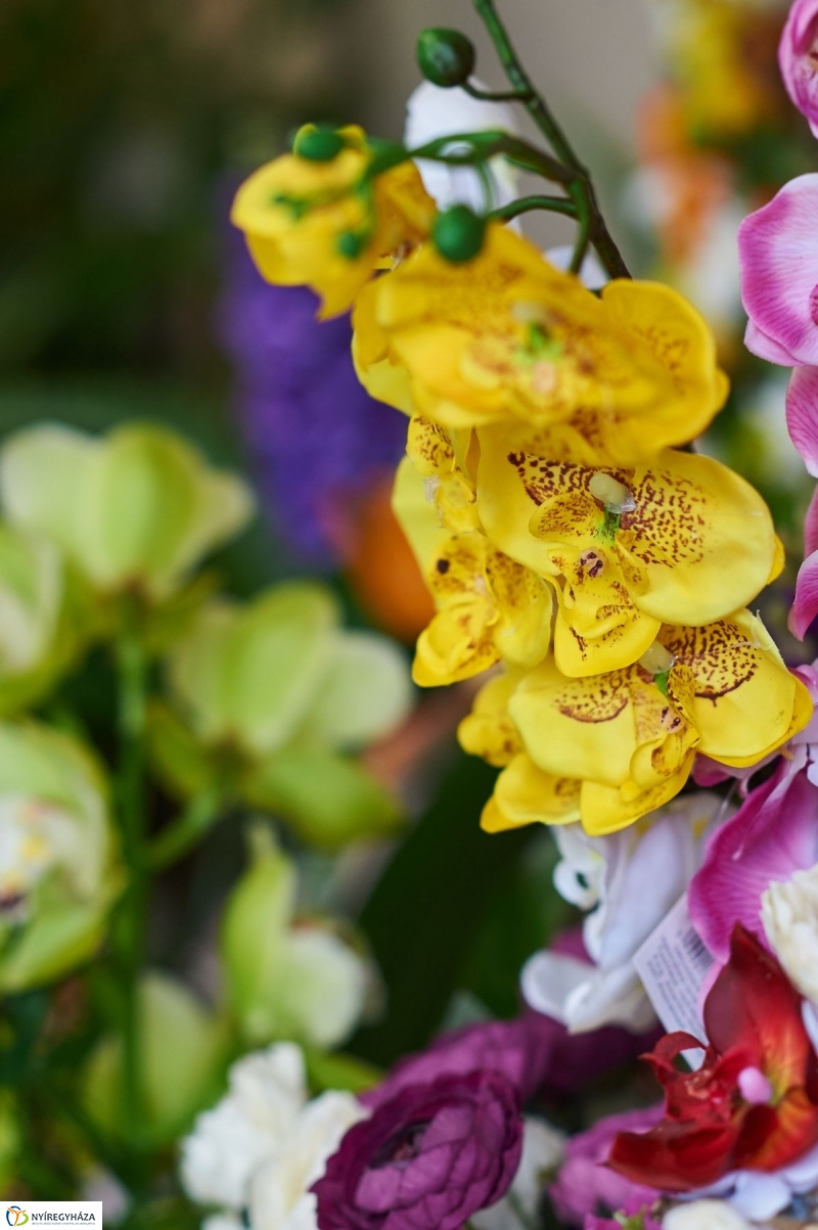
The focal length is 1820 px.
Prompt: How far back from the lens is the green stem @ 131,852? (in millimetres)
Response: around 554 mm

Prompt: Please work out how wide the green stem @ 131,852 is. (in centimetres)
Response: around 0.6 cm

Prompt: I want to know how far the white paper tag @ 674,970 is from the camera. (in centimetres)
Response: around 42.1 cm

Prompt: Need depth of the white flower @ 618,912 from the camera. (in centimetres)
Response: around 42.3 cm

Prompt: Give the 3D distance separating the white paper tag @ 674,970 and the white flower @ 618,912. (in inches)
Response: around 0.7 in

